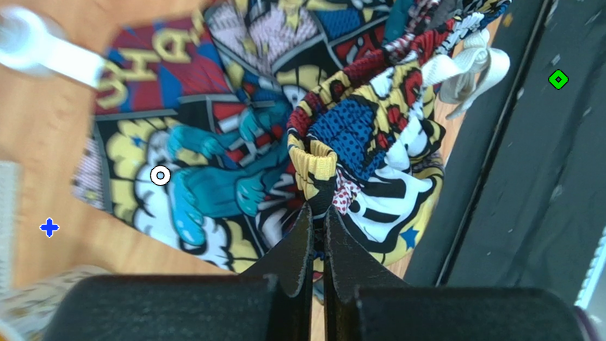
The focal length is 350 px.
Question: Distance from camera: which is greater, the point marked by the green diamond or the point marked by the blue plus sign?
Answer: point marked by the blue plus sign

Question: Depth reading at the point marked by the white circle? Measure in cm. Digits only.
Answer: 34.3

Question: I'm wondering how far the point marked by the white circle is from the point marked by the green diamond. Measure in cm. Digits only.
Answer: 38.3

